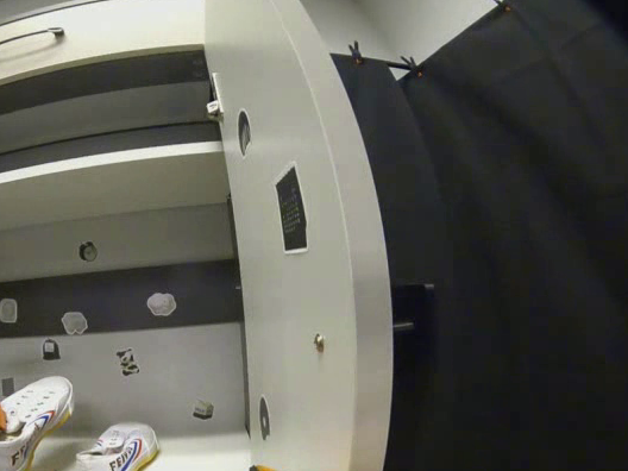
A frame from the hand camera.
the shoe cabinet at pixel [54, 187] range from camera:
15.6 inches
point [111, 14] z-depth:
16.0 inches
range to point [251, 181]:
11.2 inches
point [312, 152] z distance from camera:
6.2 inches
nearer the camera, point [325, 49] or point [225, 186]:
point [325, 49]
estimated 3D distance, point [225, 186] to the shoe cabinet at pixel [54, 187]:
9.8 inches
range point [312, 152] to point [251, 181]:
5.4 inches
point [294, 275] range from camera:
7.7 inches
